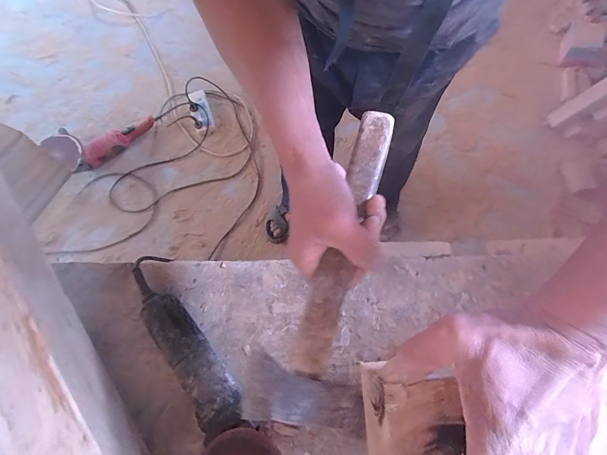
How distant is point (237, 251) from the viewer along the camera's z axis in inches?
47.84

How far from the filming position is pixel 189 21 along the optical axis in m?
1.447

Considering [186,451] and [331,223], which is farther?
[186,451]

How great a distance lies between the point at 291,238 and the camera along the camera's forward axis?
308 millimetres

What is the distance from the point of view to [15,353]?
1.037 ft

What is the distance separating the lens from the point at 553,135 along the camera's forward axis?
133.4 cm

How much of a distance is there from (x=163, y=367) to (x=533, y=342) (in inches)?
17.55

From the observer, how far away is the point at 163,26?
4.734 ft

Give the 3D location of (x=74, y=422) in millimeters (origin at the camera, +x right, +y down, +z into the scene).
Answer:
(-221, 189, 317)

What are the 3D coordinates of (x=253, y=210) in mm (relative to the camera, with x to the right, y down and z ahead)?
(-194, -67, 1271)

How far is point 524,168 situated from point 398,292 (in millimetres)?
1090

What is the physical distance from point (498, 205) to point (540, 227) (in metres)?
0.166

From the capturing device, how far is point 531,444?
0.184 meters

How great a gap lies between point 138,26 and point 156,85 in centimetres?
32.1

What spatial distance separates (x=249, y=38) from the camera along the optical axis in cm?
31.3

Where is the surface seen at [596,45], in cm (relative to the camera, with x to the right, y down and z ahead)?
(128.9, -80.1, 144.6)

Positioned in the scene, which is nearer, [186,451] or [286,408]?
[286,408]

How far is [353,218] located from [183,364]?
0.962 feet

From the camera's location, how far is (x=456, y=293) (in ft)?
1.602

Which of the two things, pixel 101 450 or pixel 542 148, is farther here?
pixel 542 148

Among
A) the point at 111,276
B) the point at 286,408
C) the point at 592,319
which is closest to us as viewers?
the point at 592,319

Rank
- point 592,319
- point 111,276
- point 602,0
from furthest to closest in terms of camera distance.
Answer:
point 602,0 → point 111,276 → point 592,319

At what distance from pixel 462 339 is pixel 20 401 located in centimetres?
39.2
